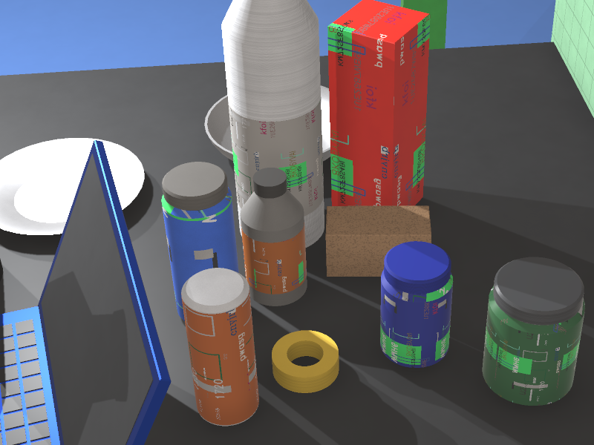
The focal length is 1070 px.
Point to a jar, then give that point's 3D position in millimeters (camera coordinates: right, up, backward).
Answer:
[416, 304], at (99, -68, -884)

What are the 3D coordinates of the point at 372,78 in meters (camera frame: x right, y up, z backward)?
(0.071, 0.135, -1.000)

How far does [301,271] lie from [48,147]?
1.255 ft

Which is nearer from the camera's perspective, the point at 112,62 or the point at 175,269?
the point at 175,269

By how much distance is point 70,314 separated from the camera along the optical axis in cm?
89.9

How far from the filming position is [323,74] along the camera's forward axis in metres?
1.357

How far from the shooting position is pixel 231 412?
877mm

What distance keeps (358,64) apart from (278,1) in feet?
0.371

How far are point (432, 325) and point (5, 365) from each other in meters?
0.375

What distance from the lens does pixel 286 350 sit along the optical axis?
933 millimetres

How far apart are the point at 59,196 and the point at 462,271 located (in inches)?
17.42

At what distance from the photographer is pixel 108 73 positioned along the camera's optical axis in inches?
54.40

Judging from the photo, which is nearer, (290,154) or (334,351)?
(334,351)

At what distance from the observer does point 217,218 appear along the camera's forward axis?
2.996ft

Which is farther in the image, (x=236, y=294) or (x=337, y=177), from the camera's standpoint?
(x=337, y=177)

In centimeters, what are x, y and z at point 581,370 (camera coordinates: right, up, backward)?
(24.7, -12.8, -92.7)

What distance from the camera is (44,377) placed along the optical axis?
3.045ft

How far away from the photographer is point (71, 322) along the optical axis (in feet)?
2.924
